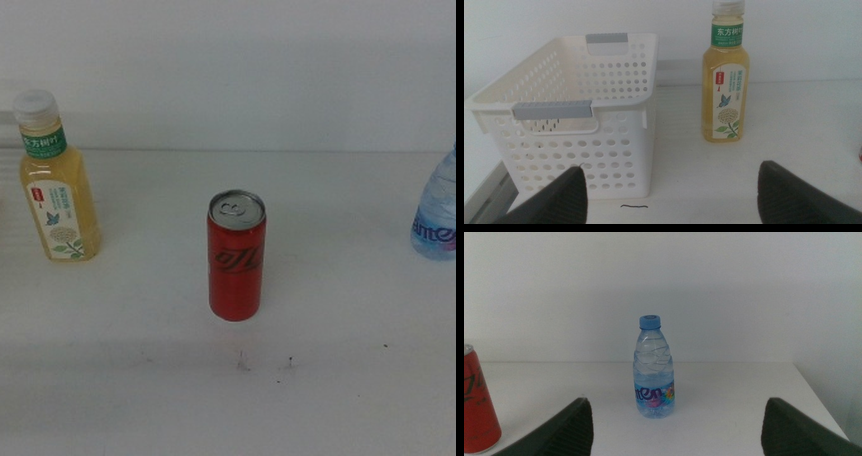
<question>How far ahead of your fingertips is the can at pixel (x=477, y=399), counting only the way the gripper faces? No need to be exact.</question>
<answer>~0.23 m</answer>
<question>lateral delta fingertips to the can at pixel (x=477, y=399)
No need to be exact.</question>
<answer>0.26 m left</answer>
